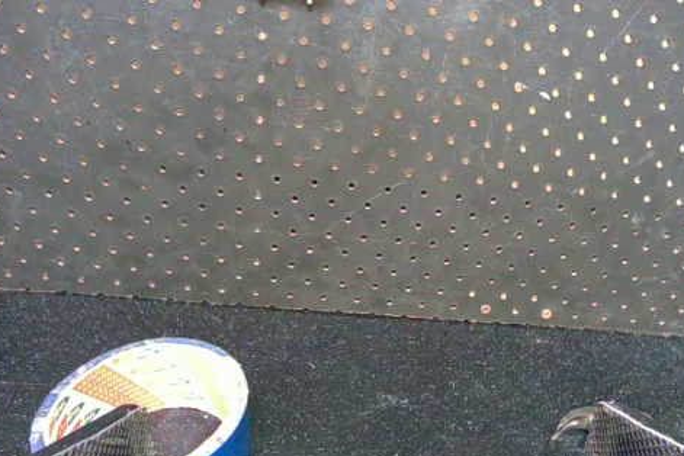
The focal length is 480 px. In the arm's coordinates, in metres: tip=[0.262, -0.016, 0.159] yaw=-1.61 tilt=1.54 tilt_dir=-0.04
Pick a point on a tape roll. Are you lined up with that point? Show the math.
Tape roll: pixel (173, 375)
Where the gripper would land if lowered vertically: below the image
Error right in the image ~ -0.096 m
Error up in the image ~ 0.117 m
Image right, in the arm's axes = (cos(yaw), sin(yaw)) = (cos(-1.61), sin(-1.61)) = (-0.039, -0.999)
Image up, in the arm's axes = (-sin(yaw), cos(yaw)) = (0.999, -0.039)
Move = error right * image right + error up * image up = -0.096 * (-0.039, -0.999) + 0.117 * (0.999, -0.039) = (0.121, 0.091) m
New position = tip + move = (0.262, -0.016) + (0.121, 0.091) = (0.383, 0.075) m
Length of the move = sqrt(0.121**2 + 0.091**2) = 0.151 m
Lined up (within 0.02 m)? 0.151 >= 0.02, so no
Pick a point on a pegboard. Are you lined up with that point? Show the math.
Pegboard: pixel (540, 161)
Where the gripper would land if lowered vertically: below the image
Error right in the image ~ 0.111 m
Error up in the image ~ 0.244 m
Image right, in the arm's axes = (cos(yaw), sin(yaw)) = (cos(-1.61), sin(-1.61)) = (-0.039, -0.999)
Image up, in the arm's axes = (-sin(yaw), cos(yaw)) = (0.999, -0.039)
Move = error right * image right + error up * image up = 0.111 * (-0.039, -0.999) + 0.244 * (0.999, -0.039) = (0.239, -0.120) m
New position = tip + move = (0.262, -0.016) + (0.239, -0.120) = (0.501, -0.136) m
Length of the move = sqrt(0.239**2 + (-0.120)**2) = 0.267 m
Lined up (within 0.02 m)? 0.267 >= 0.02, so no
